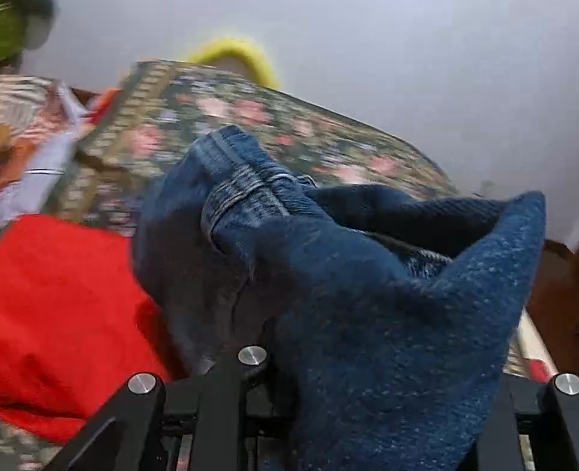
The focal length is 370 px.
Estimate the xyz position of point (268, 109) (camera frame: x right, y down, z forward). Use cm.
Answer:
(-4.1, -21.8, 62.0)

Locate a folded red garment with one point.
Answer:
(50, 315)

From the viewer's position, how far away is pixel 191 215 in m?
0.161

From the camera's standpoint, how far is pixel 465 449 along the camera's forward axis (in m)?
0.052

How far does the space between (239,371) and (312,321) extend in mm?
21

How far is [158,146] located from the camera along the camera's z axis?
0.460 metres

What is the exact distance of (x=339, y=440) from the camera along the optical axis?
0.196 ft

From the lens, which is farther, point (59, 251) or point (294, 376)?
point (59, 251)

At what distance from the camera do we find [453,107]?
134.2 centimetres

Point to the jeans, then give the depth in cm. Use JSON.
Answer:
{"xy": [386, 315], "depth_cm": 6.4}

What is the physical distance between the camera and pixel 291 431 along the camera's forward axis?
6.8 cm

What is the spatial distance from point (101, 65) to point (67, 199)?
1147 mm

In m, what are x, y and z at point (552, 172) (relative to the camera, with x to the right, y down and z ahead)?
(1.342, -0.302, 1.526)

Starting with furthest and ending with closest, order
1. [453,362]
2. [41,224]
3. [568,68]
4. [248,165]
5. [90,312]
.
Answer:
[568,68] → [41,224] → [90,312] → [248,165] → [453,362]

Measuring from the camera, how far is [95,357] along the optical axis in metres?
0.258

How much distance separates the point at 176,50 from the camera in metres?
1.221

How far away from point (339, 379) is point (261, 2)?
1342 mm

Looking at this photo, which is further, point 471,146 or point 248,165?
point 471,146

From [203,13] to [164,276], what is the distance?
1.259m
